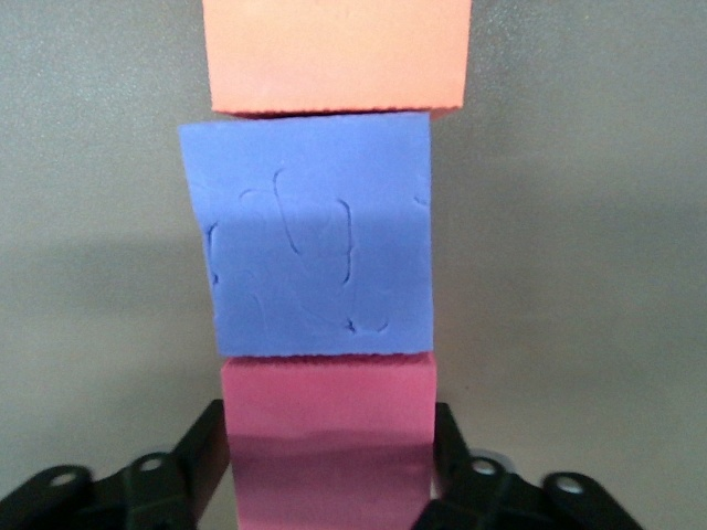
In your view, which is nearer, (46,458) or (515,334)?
(515,334)

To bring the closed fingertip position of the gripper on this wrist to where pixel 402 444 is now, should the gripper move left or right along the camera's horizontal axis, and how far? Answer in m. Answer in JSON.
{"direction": "right", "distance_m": 0.024}

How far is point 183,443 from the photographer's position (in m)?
0.124

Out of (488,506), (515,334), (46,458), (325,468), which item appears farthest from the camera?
(46,458)

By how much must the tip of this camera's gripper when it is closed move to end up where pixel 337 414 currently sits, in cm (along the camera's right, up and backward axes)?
(0.4, 1.9, 3.6)

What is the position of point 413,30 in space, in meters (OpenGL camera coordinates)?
(0.013, 0.056, -0.099)

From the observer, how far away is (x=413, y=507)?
135 millimetres

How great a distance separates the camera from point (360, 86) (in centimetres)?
10.3

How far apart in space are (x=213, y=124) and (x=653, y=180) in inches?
6.10

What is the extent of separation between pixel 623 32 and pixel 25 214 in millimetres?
230

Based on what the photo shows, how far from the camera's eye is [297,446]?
0.131 meters

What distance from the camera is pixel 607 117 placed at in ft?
0.501

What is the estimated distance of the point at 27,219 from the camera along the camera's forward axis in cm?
16.7

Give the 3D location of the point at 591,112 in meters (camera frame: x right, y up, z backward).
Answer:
(0.084, 0.057, -0.152)

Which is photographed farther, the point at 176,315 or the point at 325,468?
the point at 176,315

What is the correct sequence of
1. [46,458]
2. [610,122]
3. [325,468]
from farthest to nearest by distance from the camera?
[46,458] → [610,122] → [325,468]

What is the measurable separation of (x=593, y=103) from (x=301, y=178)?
11.4 cm

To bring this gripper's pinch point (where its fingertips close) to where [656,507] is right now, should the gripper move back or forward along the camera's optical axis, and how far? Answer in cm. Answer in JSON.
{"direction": "forward", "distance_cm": 3.0}

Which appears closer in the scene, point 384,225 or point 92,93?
point 384,225

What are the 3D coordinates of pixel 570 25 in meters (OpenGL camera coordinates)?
(0.073, 0.084, -0.145)

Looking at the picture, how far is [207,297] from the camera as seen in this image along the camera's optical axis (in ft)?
0.569

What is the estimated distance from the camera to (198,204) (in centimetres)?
10.8

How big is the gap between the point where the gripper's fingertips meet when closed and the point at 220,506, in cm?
8.1

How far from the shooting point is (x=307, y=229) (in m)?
0.111

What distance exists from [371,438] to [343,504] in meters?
0.025

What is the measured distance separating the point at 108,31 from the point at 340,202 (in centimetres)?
11.4

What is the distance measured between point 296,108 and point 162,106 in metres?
0.077
